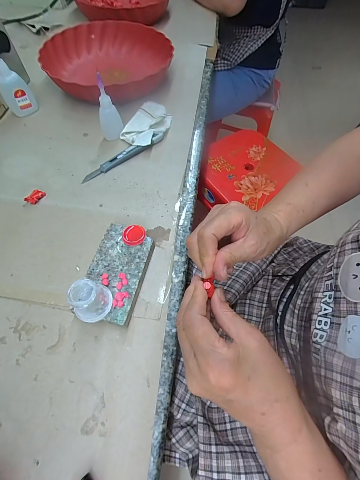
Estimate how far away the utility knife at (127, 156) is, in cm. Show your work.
Edge pixels: (82, 180), (164, 133)
True size across the line of sight: about 14.8 cm
Size in pixels = sqrt((164 - 82)^2 + (180 - 133)^2) = 95 px
Focal length: about 230 px
Depth = focal length * true size / size in pixels = 230 * 14.8 / 95 = 35.8 cm
